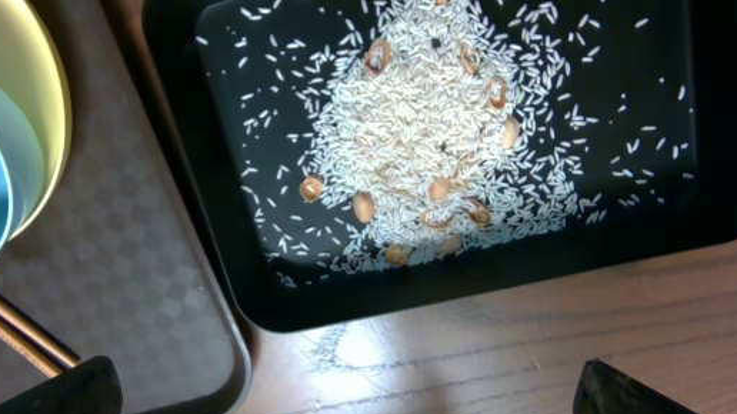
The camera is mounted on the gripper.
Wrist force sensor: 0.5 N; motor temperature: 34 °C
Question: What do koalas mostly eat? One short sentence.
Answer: Koalas mostly eat eucalyptus leaves.

Question: What's the approach-axis offset to the whitish rice scraps near (x=417, y=147) from the fingertips?
Answer: Approximately 0.173 m.

Question: how far to the shallow black rectangular tray near (x=263, y=294) from the fingertips
Answer: Approximately 0.186 m.

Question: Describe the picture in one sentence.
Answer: A dark tray holding scattered pale grains and small brown pieces sits on a wooden surface, beside another tray with round dishes on it.

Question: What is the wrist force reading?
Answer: It's 0.5 N.

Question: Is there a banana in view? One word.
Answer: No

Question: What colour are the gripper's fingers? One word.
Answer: Black

